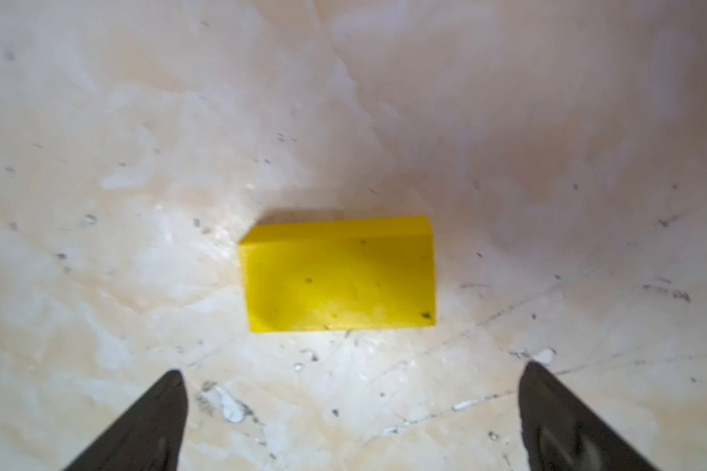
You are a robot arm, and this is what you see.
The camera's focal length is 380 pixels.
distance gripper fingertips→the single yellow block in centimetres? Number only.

3.3

